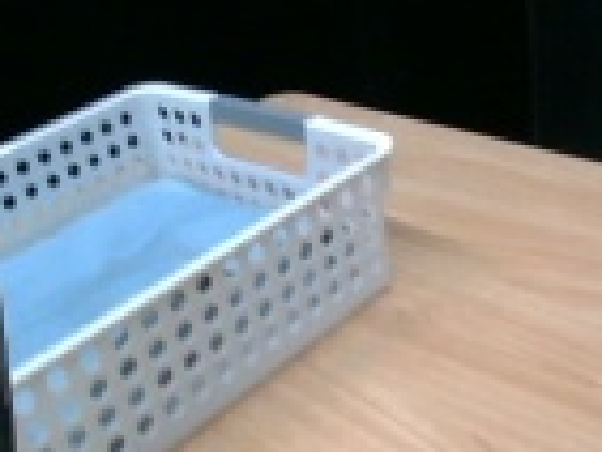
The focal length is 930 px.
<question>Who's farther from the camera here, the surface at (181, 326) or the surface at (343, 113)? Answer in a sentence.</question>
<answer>The surface at (343, 113) is the farther one.</answer>
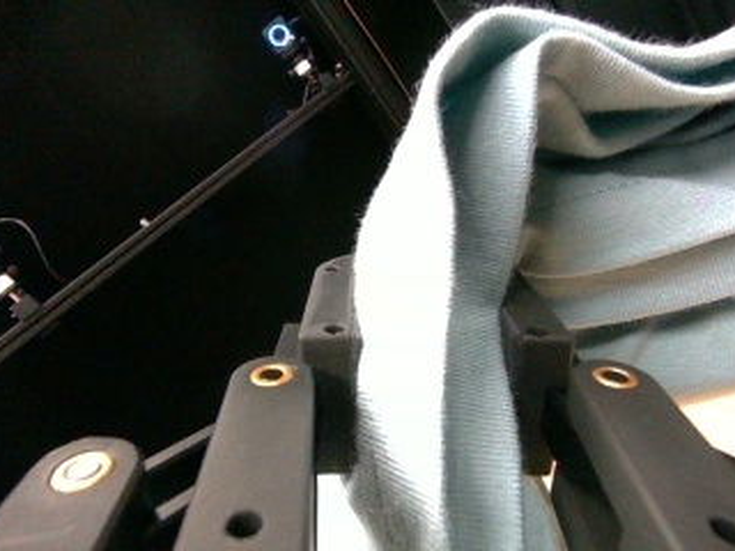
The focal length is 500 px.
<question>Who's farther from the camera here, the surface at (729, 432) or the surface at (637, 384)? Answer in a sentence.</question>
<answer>The surface at (729, 432) is the farther one.</answer>
